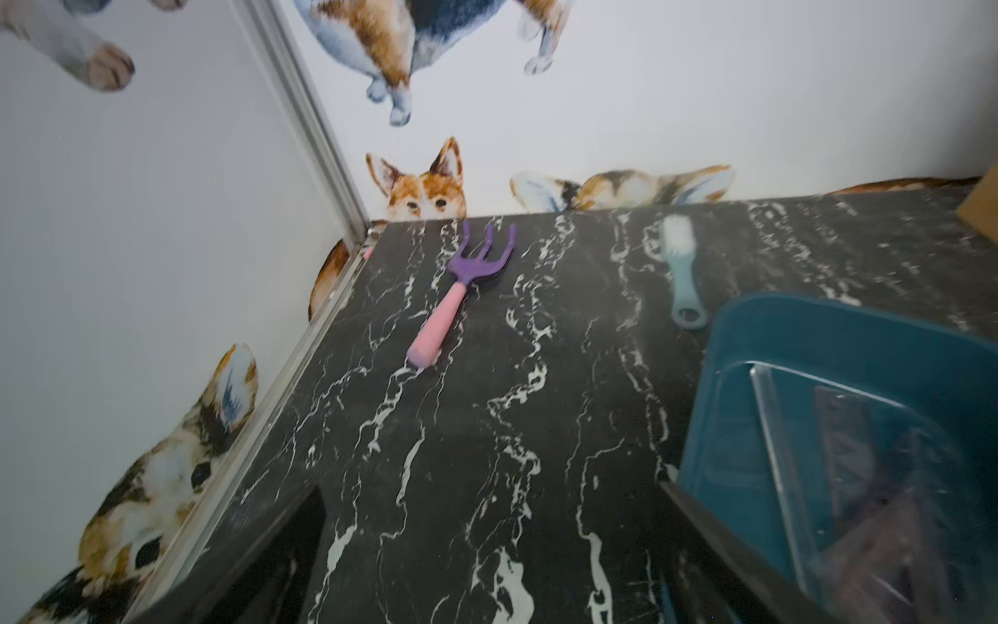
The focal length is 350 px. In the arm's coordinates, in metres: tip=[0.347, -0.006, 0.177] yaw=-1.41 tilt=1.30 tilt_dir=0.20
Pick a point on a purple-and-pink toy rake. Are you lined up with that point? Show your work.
Purple-and-pink toy rake: at (459, 291)
Where the gripper would land, going straight down: (526, 615)
Error right in the image ~ -0.052 m
Error up in the image ~ 0.263 m
Image right, in the arm's axes = (cos(yaw), sin(yaw)) = (cos(-1.41), sin(-1.41)) = (0.160, -0.987)
Image up, in the arm's axes = (-sin(yaw), cos(yaw)) = (0.987, 0.160)
Move = error right * image right + error up * image up = -0.052 * (0.160, -0.987) + 0.263 * (0.987, 0.160) = (0.251, 0.093) m
Goal = tip + move = (0.347, -0.006) + (0.251, 0.093) = (0.598, 0.087) m
Distance to move = sqrt(0.251**2 + 0.093**2) = 0.268 m
Lined up (within 0.02 m)? 0.268 >= 0.02, so no
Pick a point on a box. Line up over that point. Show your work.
Box: at (810, 327)
Where the gripper would land, going straight down: (526, 615)
Error right in the image ~ 0.219 m
Error up in the image ~ 0.137 m
Image right, in the arm's axes = (cos(yaw), sin(yaw)) = (cos(-1.41), sin(-1.41)) = (0.160, -0.987)
Image up, in the arm's axes = (-sin(yaw), cos(yaw)) = (0.987, 0.160)
Move = error right * image right + error up * image up = 0.219 * (0.160, -0.987) + 0.137 * (0.987, 0.160) = (0.170, -0.194) m
Goal = tip + move = (0.347, -0.006) + (0.170, -0.194) = (0.517, -0.200) m
Distance to move = sqrt(0.170**2 + (-0.194)**2) = 0.258 m
Lined up before the move (within 0.02 m)? 0.258 >= 0.02, so no
